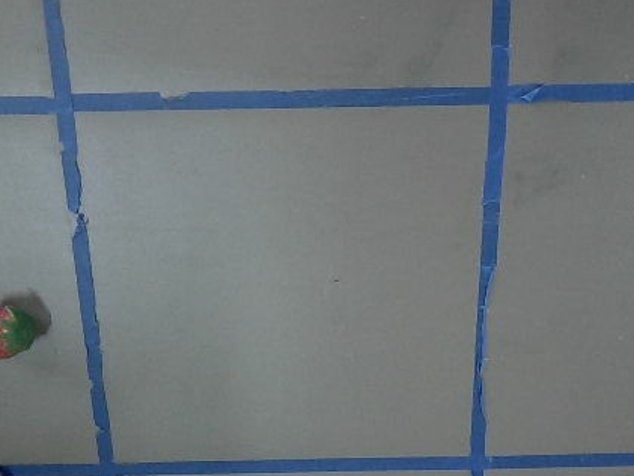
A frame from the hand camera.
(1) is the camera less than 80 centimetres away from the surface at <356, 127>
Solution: Yes.
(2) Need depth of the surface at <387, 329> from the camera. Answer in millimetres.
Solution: ~428 millimetres.
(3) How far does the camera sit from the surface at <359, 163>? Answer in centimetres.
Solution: ~40.0 centimetres.
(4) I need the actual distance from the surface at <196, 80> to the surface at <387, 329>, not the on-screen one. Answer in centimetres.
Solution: ~18.4 centimetres.
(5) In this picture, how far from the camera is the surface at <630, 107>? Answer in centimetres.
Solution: ~38.7 centimetres.
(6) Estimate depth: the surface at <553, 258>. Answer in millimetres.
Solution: ~413 millimetres.
